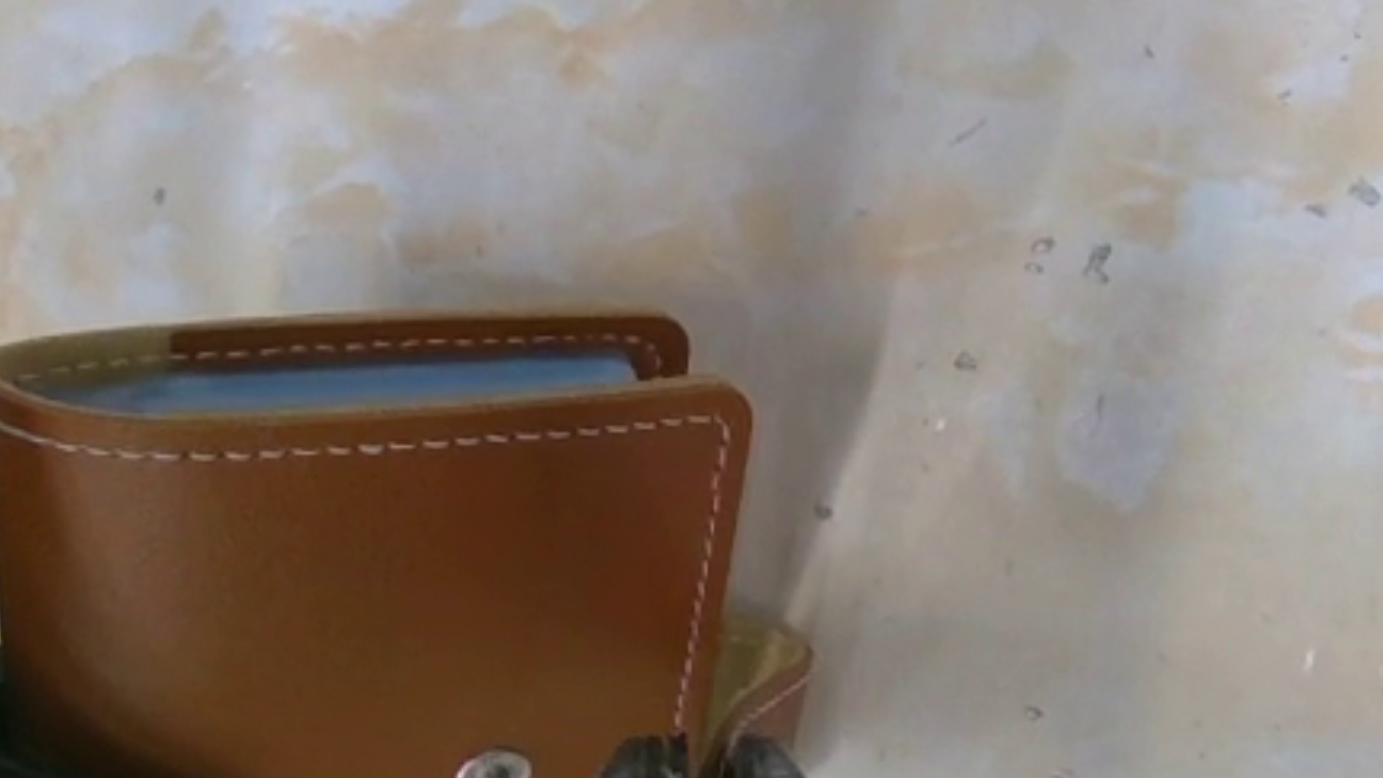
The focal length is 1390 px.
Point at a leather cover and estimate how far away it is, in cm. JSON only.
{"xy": [328, 597], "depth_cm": 13.8}
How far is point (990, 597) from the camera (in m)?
0.170
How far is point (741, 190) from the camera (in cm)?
17.4
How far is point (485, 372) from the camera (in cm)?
15.1
